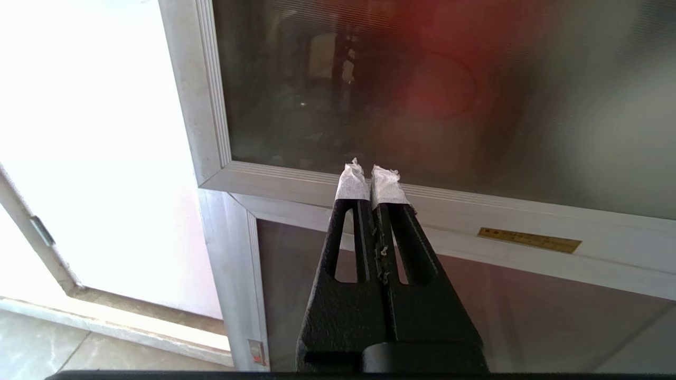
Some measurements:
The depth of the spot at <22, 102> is 0.61 m.
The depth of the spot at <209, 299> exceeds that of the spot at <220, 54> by 0.65 m.
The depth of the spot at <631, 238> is 0.27 m.
